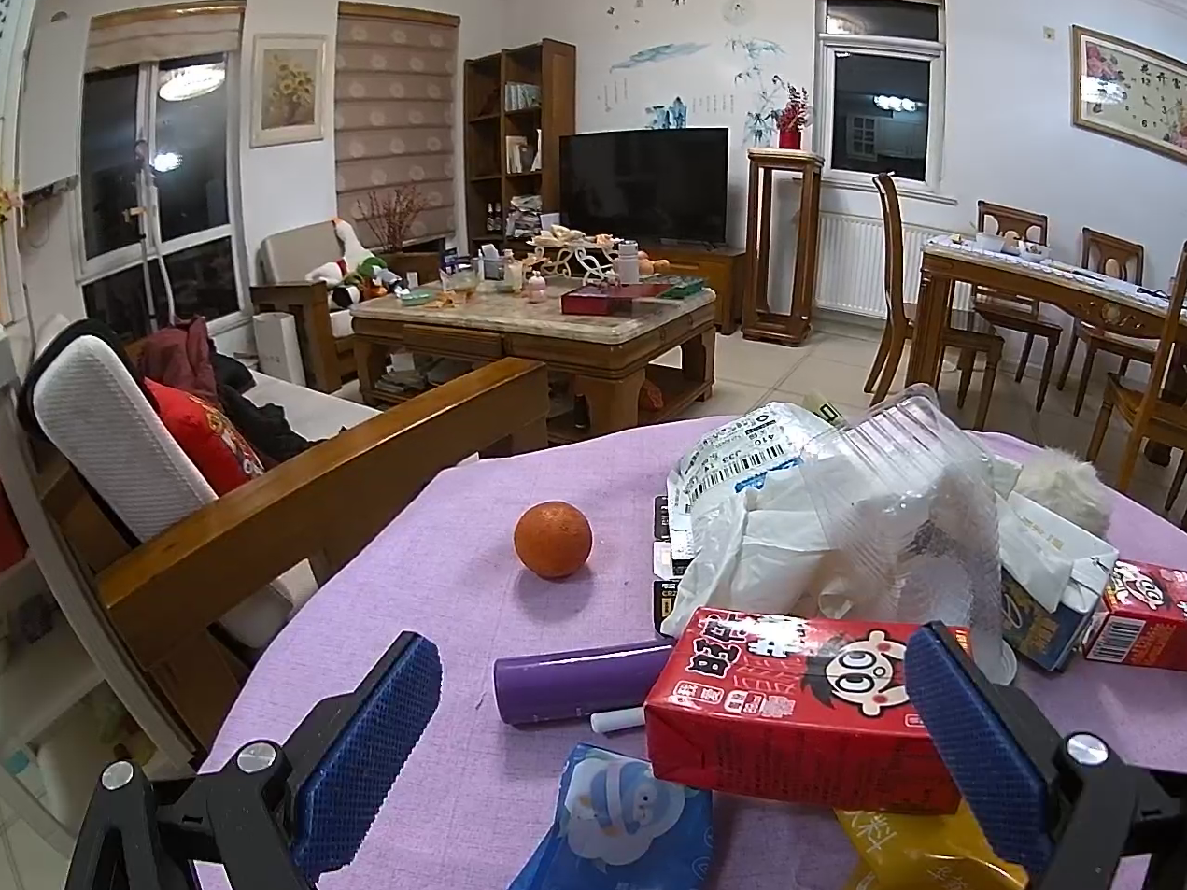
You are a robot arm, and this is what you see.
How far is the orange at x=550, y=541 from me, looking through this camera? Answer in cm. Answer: The orange at x=550, y=541 sits about 28 centimeters away.
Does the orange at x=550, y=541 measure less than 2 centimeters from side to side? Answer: No.
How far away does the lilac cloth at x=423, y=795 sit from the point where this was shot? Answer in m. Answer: 0.18 meters.
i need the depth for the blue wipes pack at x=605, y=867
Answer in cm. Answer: It's about 15 centimeters away.
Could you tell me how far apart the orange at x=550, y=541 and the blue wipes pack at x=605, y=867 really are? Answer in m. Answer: Best guess: 0.16 meters.
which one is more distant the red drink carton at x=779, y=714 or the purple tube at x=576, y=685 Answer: The purple tube, I'd say.
